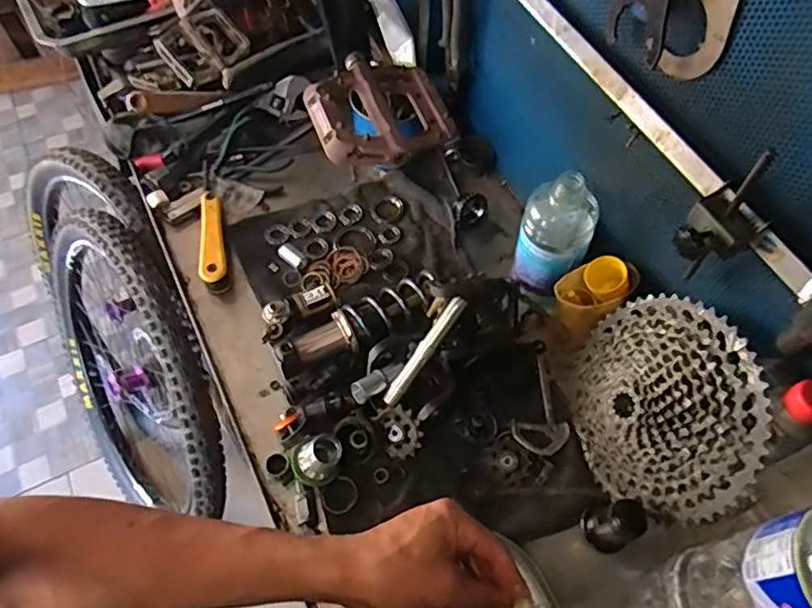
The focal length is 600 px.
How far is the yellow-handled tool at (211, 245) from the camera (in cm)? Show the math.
Edges: (213, 194), (213, 284)
Actual size across the view ≈ 10.8 cm
Size in pixels = 284 - 194 = 90 px
Depth = focal length · actual size / size in pixels = 600 · 10.8 / 90 = 72.0 cm
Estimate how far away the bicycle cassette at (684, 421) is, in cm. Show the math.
Edges: (677, 294), (677, 520)
Actual size across the view ≈ 20.0 cm
Size in pixels = 520 - 294 = 226 px
Depth = focal length · actual size / size in pixels = 600 · 20.0 / 226 = 53.1 cm
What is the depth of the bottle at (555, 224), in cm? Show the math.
Edges: (576, 171), (535, 290)
Actual size across the view ≈ 13.3 cm
Size in pixels = √((576 - 535)² + (290 - 171)²) = 126 px
Depth = focal length · actual size / size in pixels = 600 · 13.3 / 126 = 63.3 cm
